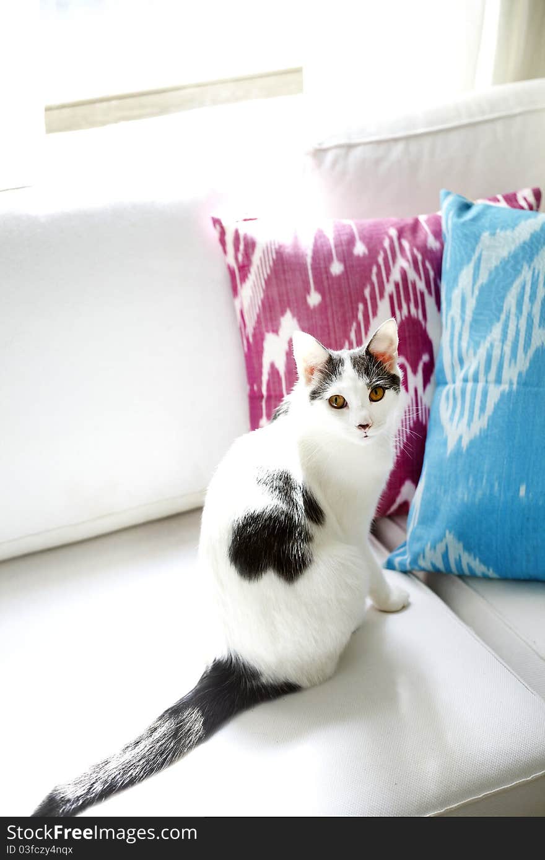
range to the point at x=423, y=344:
104.7 cm
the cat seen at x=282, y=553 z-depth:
87.2 cm
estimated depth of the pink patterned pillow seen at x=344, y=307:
102.6 cm
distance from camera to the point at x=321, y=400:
90.5 cm
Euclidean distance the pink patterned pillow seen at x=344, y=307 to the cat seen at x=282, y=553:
28.8 cm
